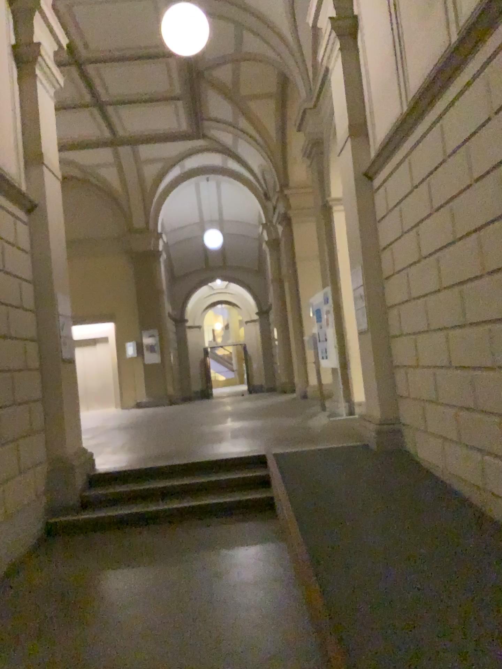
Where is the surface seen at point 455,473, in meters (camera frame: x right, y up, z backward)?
(1.50, -1.06, -4.07)

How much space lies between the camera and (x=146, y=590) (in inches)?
133

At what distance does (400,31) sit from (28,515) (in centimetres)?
487

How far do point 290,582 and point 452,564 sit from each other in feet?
3.03

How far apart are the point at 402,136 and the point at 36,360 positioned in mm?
3686

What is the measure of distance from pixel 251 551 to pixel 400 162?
10.9ft

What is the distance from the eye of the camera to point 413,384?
499cm

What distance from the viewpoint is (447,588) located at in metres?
2.68

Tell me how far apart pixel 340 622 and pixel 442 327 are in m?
2.34

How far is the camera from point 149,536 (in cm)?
444

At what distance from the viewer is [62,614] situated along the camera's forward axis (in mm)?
3176

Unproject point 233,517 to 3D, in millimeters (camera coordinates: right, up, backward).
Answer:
(-144, -1598, -4688)

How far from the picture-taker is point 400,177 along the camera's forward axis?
477 cm

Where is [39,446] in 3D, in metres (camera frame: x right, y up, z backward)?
(-1.81, -1.03, -4.81)

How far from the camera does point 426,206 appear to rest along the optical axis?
4.23 meters

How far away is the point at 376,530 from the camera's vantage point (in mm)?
3420

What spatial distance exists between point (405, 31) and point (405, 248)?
170cm

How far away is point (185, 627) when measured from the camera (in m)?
2.87
